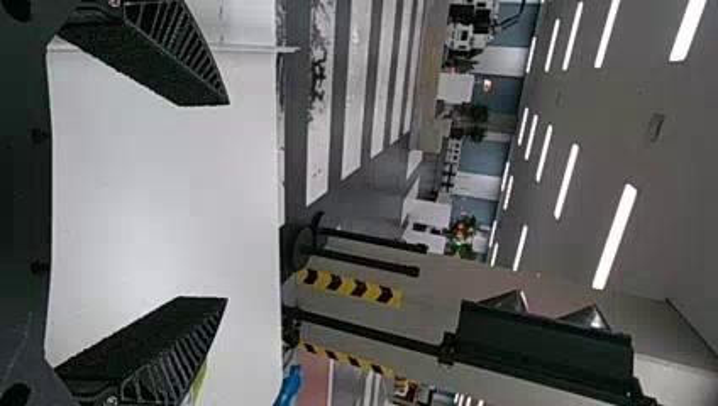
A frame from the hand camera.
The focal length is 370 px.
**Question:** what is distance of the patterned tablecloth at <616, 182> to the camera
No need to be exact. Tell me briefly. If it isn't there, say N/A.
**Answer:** N/A

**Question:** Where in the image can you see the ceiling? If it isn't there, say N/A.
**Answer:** <635, 68>

